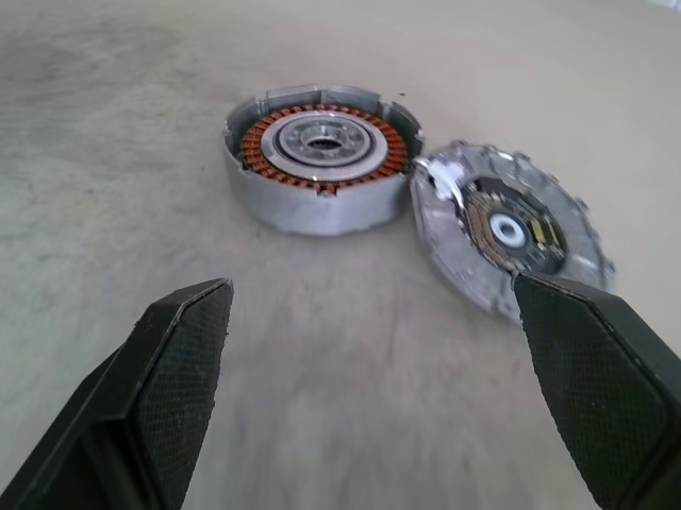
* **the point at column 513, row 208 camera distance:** 17.1 cm
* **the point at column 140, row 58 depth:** 27.6 cm
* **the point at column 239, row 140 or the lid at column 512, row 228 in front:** the lid at column 512, row 228
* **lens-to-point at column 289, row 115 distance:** 19.7 cm
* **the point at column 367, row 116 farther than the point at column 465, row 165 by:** 2.8 cm
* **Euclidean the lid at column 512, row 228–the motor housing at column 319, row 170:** 8.0 cm
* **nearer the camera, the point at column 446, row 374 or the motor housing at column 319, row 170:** the point at column 446, row 374
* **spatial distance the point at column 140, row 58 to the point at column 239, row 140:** 14.0 cm
